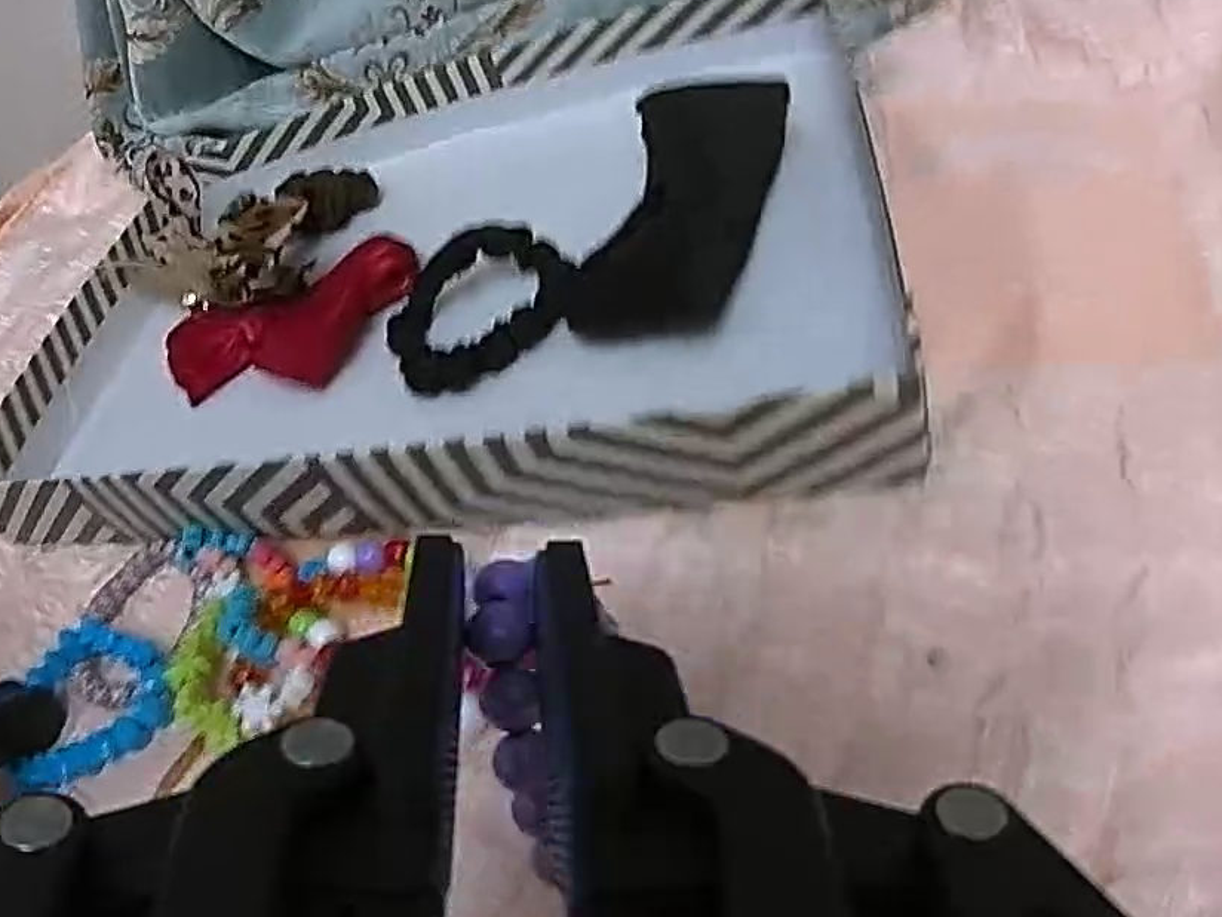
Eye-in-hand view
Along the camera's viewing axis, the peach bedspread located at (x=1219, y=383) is 16.2 cm out.
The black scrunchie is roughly 6.4 cm across.
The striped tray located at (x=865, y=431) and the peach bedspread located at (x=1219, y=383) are 9.4 cm apart.
